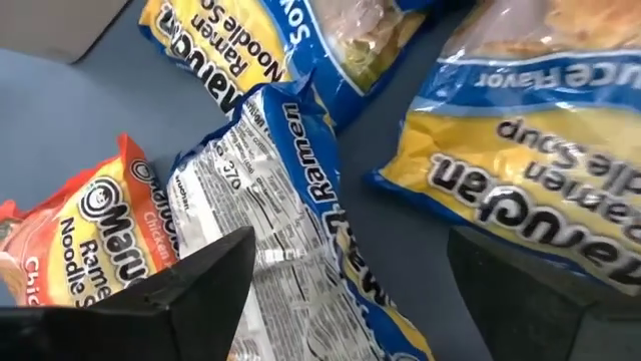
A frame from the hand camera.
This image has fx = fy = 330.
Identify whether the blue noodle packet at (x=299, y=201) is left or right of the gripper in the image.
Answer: Left.
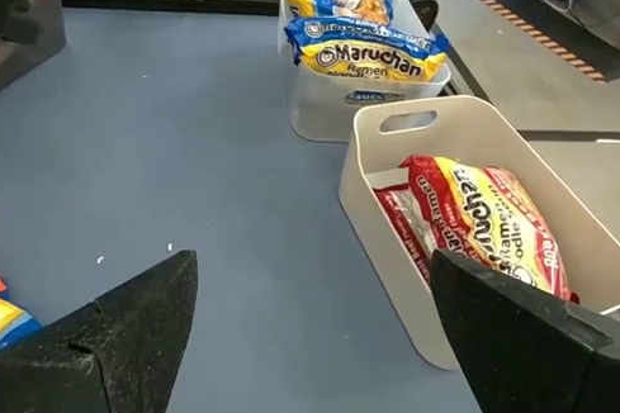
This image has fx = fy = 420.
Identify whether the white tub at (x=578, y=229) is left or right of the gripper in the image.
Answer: Right.
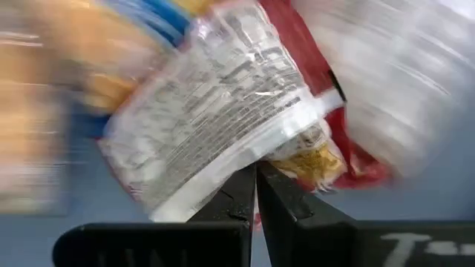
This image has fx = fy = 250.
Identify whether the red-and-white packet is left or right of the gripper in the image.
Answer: Left.
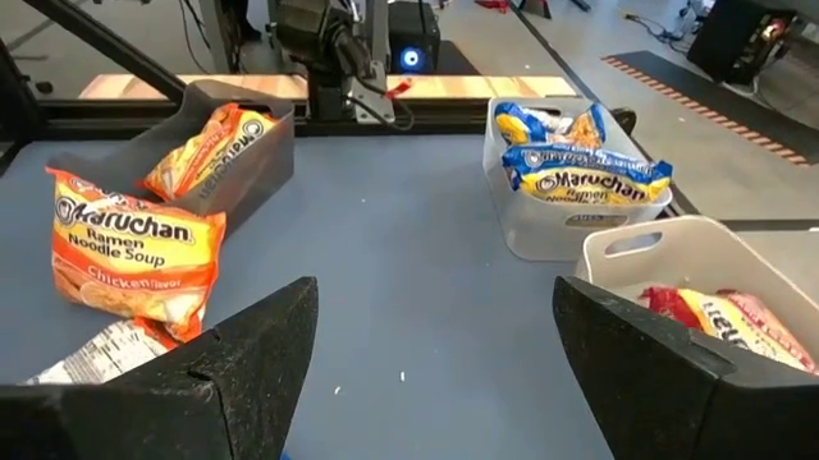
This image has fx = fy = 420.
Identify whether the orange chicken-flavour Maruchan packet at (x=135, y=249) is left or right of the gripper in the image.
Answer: Left.
